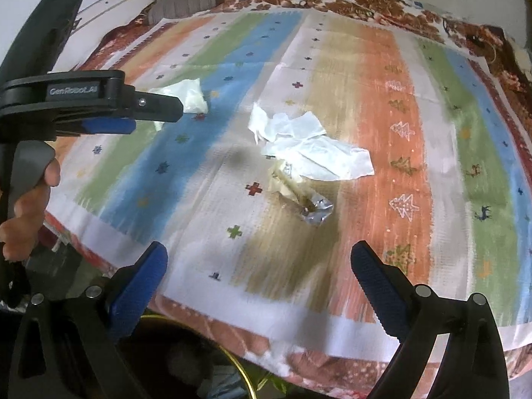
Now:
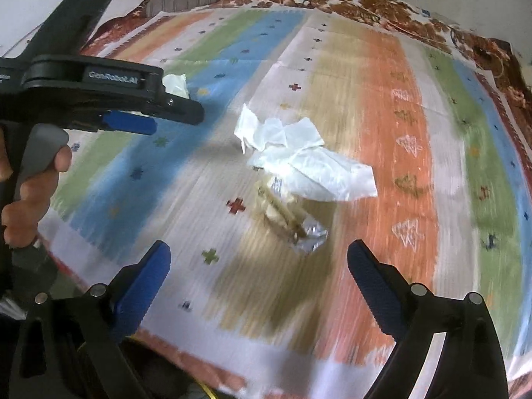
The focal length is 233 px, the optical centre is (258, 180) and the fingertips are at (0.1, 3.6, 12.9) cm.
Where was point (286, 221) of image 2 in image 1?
[298, 198]
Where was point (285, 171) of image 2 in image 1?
[294, 157]
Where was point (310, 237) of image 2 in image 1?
[318, 209]
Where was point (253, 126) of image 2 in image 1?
[264, 121]
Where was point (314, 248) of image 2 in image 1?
[323, 219]
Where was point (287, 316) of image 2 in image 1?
[303, 277]
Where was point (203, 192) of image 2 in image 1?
[224, 179]
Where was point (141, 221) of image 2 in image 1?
[172, 208]
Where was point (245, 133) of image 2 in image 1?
[257, 127]
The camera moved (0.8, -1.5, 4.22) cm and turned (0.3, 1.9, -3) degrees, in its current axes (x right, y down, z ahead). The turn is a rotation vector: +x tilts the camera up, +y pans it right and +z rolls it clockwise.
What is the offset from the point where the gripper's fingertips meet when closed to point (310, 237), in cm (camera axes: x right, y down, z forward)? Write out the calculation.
Match in image 1: (318, 209)
Lens distortion: small
With the camera's turn undone = (318, 209) rotated by (-0.3, -1.9, 3) degrees = (308, 213)
Disparity in y = 213 - 237 = -24 px
Pixels from centre = 213 - 180 = 33 px
Depth = (focal length × move down - pixels from centre × move ahead) / disparity = (233 × (-1.5) - 33 × 4.22) / (-24) = (-349.5 - 139.26) / (-24) = -488.76 / (-24) = 20.4 cm
Right of the camera ≈ 4.7 cm
Down from the camera ≈ 5.2 cm
Offset = (right, down, depth) - fingertips = (4.7, 5.2, 20.4) - (0.1, 3.6, 12.9) = (4.6, 1.6, 7.5) cm
Between the fingers? no
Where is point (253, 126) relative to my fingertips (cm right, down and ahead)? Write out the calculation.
Match in image 1: (264, 121)
Lens distortion: small
With the camera's turn undone = (264, 121) rotated by (-0.3, -1.9, 3) degrees = (259, 123)
Disparity in x = 259 - 253 = 6 px, too small to triangulate
Estimated depth ≈ 28.8 cm
Right of the camera = (x - centre x) × depth / focal length = (253 - 258) × 28.8 / 233 = -0.6 cm
Down from the camera = (y - centre y) × depth / focal length = (126 - 180) × 28.8 / 233 = -6.7 cm
Offset = (right, down, depth) - fingertips = (-0.6, -6.7, 28.8) - (0.1, 3.6, 12.9) = (-0.7, -10.3, 15.9) cm
Between the fingers? no
